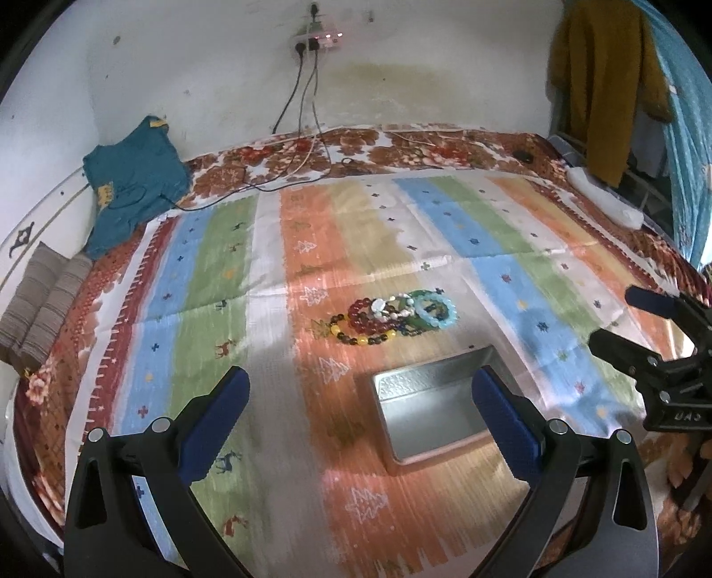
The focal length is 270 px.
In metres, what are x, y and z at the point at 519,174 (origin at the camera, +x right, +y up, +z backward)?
(0.600, 0.449, -0.836)

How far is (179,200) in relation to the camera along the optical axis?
67.8 centimetres

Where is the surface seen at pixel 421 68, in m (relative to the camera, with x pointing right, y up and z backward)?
(0.236, 0.877, -0.777)

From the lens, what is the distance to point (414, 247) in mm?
495

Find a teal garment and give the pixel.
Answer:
(134,187)

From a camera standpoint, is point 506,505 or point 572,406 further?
point 572,406

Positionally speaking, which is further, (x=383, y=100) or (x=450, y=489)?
(x=383, y=100)

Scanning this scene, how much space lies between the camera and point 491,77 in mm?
806

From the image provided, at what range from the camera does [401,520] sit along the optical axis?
0.189m

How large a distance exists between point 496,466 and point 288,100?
114.4 cm

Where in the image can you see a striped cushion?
(35, 304)

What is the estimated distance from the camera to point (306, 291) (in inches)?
16.46

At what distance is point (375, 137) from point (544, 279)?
2.513ft

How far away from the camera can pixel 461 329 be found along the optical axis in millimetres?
367

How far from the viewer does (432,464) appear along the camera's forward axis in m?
0.226

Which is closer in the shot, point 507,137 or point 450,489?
point 450,489

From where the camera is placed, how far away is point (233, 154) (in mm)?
830

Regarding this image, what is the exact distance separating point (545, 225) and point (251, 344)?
28.75 inches

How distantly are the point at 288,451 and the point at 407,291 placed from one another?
28.4 cm
